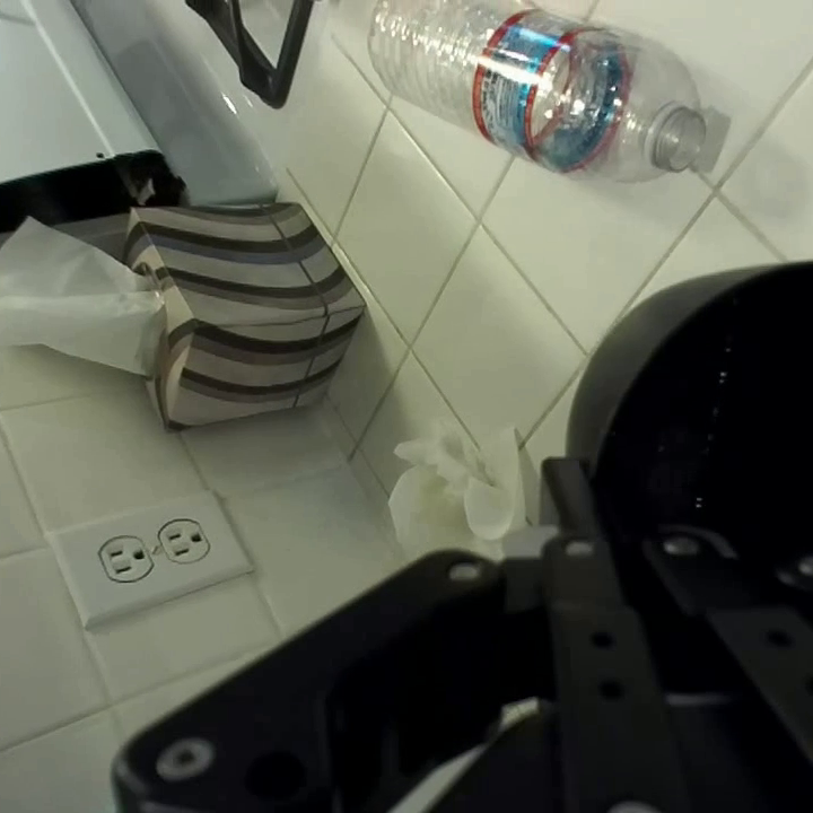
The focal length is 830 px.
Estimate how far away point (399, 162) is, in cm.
54.2
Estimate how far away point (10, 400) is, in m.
0.566
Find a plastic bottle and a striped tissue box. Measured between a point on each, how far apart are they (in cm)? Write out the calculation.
Plastic bottle: pixel (573, 92), depth: about 35.9 cm
Striped tissue box: pixel (261, 297), depth: about 55.3 cm
Gap across the image: about 18.8 cm
Depth gap = 55.3 - 35.9 = 19.4 cm
Distance = sqrt(gap across the image^2 + depth gap^2) = sqrt(18.8^2 + 19.4^2) = 27.0 cm
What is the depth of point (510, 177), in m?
0.470
